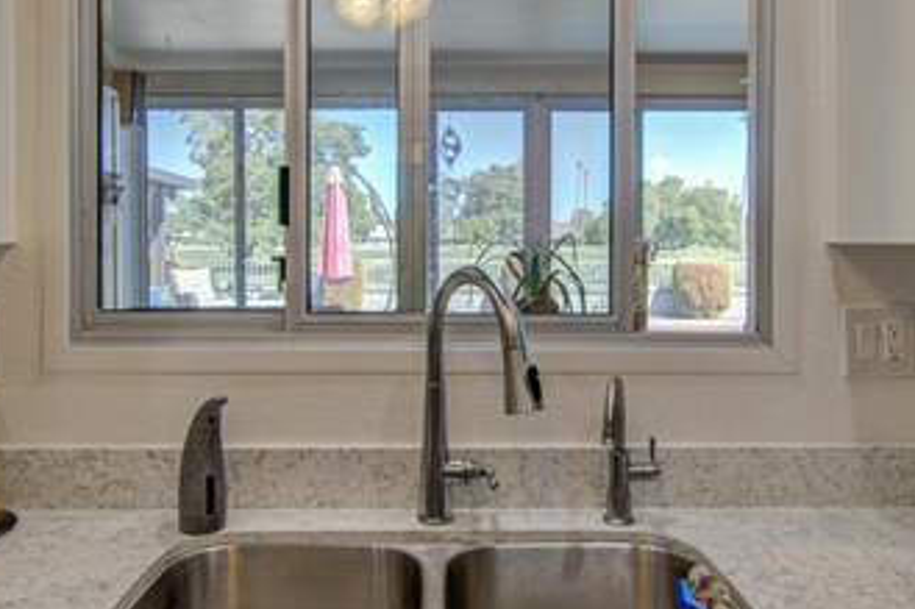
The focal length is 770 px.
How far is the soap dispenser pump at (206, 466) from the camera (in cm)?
124.2
